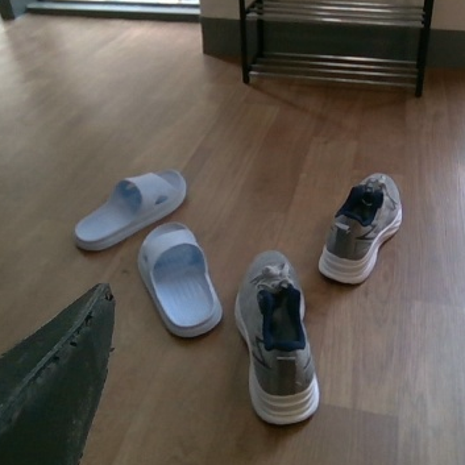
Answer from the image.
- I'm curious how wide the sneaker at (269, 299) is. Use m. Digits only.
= 0.07
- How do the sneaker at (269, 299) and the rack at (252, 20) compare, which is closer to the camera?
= sneaker
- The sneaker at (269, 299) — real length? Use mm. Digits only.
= 232
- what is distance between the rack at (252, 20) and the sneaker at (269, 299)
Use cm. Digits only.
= 121
